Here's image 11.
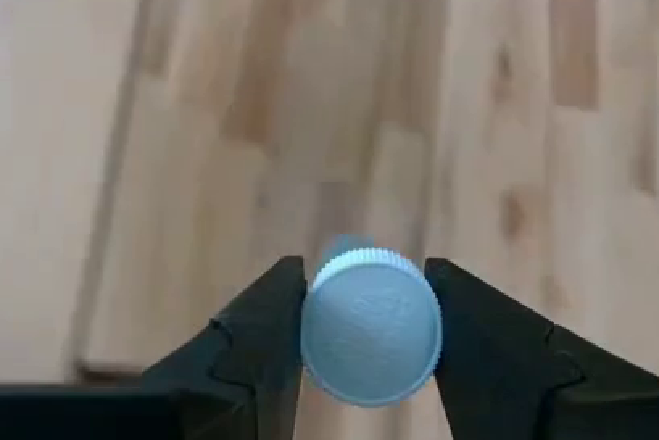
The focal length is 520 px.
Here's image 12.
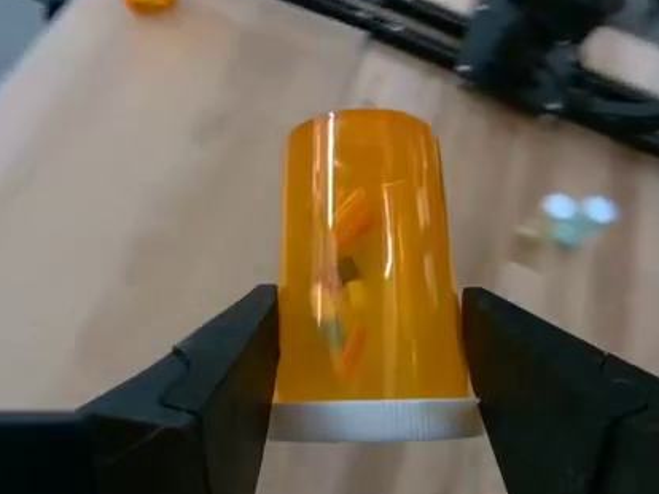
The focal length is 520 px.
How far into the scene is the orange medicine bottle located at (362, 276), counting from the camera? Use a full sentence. The orange medicine bottle located at (362, 276) has a depth from the camera of 0.098 m.
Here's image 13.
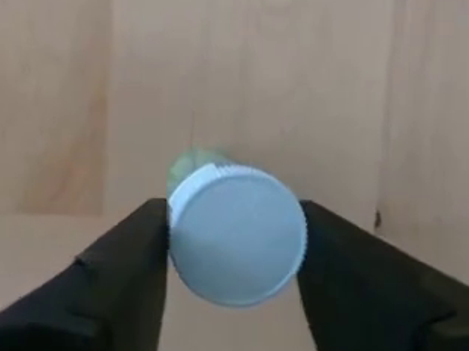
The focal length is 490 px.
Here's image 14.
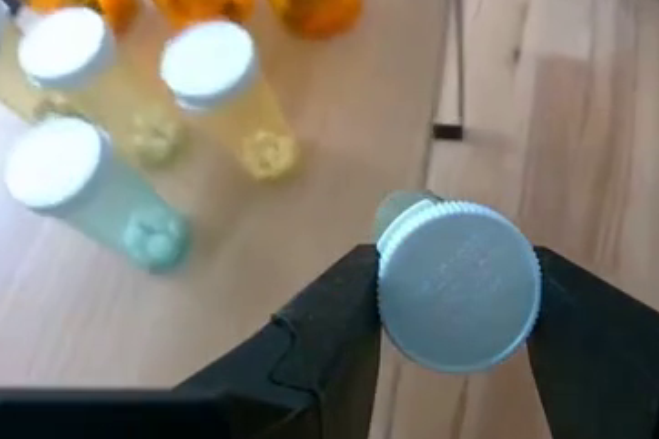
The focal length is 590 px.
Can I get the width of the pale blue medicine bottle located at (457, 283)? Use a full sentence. To fit around the pale blue medicine bottle located at (457, 283), the fingers should spread 0.026 m.
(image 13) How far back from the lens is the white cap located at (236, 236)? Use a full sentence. Seen from the camera, the white cap located at (236, 236) lies at a depth of 0.090 m.
